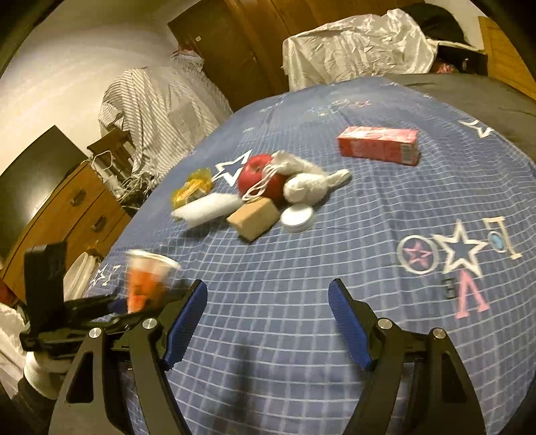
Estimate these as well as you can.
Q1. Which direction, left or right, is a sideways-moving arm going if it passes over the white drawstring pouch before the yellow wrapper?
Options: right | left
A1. left

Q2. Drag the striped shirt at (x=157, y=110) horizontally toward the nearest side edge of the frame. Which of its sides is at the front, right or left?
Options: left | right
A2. left

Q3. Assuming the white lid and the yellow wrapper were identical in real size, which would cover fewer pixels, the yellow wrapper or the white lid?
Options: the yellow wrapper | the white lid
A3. the yellow wrapper

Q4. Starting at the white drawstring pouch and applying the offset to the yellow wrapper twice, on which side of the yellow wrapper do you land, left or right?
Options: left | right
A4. left

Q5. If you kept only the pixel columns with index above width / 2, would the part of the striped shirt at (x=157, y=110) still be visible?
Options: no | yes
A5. no

